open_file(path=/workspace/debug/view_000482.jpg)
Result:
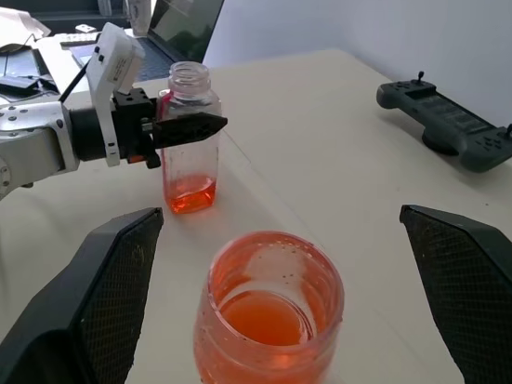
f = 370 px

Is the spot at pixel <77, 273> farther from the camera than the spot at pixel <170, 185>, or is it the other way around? The spot at pixel <170, 185>
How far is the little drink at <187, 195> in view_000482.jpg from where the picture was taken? Approx. 39.2 centimetres
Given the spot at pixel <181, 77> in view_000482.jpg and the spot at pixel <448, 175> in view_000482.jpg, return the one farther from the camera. The spot at pixel <448, 175> in view_000482.jpg
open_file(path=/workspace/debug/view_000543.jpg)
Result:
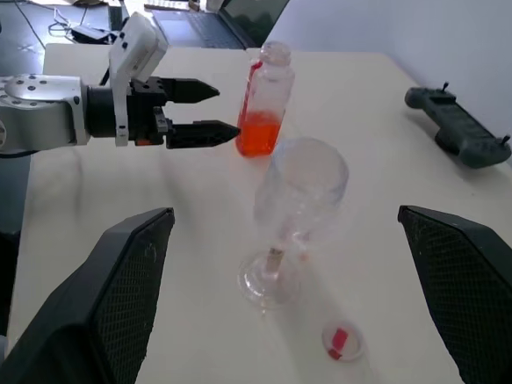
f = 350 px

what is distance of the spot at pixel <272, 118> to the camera Approx. 47.0 centimetres
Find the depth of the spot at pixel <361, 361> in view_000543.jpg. Approx. 33.1 centimetres
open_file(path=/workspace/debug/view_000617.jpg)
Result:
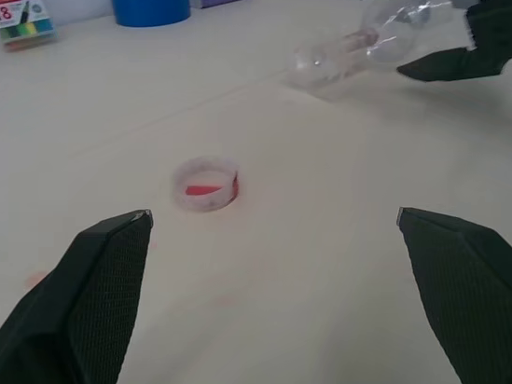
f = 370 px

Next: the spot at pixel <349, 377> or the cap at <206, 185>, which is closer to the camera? The spot at pixel <349, 377>
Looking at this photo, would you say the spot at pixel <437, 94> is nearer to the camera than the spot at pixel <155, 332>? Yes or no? No
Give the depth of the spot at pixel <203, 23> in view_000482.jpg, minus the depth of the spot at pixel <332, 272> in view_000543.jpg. 56.1 centimetres
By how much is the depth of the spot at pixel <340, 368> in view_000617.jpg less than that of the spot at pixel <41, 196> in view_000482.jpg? 27.1 centimetres
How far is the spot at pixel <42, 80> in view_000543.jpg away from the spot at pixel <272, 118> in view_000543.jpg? Approx. 27.0 centimetres
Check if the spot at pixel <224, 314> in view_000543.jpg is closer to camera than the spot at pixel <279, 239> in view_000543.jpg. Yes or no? No
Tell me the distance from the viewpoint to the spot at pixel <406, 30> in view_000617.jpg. Approx. 31.0 centimetres
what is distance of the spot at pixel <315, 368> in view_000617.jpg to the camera Approx. 13.3 centimetres
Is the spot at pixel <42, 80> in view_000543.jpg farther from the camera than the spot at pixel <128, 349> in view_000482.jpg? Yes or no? Yes
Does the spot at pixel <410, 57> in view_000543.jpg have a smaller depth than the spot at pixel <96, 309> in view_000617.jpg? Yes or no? No
